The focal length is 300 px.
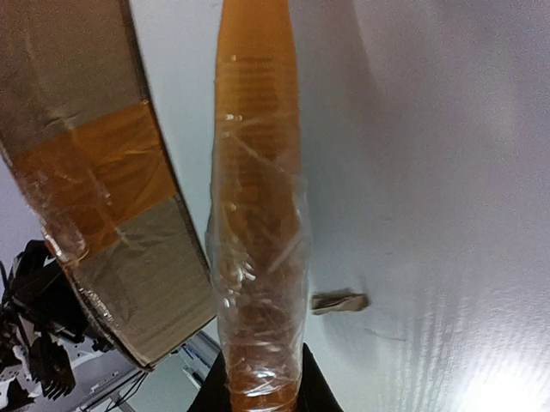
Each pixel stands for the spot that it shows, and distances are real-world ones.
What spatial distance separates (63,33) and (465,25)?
0.144 metres

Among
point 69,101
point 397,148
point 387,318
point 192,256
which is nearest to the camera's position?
point 397,148

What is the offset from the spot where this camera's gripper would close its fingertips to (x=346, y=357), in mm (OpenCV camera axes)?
(35, 14, 22)

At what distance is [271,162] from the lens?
2.12 inches

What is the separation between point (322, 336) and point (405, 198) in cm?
8.4

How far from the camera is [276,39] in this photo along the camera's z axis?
5.3 centimetres

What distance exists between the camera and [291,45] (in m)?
0.055

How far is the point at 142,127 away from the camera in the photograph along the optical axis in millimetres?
133

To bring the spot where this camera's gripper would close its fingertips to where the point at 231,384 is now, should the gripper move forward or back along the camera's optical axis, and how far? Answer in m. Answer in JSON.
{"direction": "back", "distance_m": 0.033}

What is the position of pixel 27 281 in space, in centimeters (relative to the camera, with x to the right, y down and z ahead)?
(-21.1, 6.5, 19.4)

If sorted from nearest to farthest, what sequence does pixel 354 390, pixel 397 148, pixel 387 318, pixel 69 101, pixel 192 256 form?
pixel 397 148 < pixel 387 318 < pixel 69 101 < pixel 354 390 < pixel 192 256

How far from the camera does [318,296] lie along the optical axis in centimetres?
10.7

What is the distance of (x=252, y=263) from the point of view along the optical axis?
2.17 inches

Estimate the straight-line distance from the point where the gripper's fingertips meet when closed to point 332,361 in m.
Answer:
0.051

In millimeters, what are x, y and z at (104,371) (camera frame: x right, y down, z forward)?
(-469, 470, 663)

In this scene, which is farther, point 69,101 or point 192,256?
point 192,256

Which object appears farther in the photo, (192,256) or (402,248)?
(192,256)

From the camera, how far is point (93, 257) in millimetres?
132

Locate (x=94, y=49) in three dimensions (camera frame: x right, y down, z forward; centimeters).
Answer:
(-7.9, -7.2, 10.5)

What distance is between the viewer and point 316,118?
2.73 inches

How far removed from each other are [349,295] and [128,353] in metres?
0.148

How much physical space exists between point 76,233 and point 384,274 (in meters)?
0.135

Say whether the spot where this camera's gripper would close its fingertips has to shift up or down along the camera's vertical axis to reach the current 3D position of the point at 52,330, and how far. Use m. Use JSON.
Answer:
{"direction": "down", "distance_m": 0.071}

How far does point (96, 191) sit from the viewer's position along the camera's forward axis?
127mm

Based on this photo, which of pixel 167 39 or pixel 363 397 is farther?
pixel 363 397

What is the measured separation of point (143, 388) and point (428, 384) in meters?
0.934
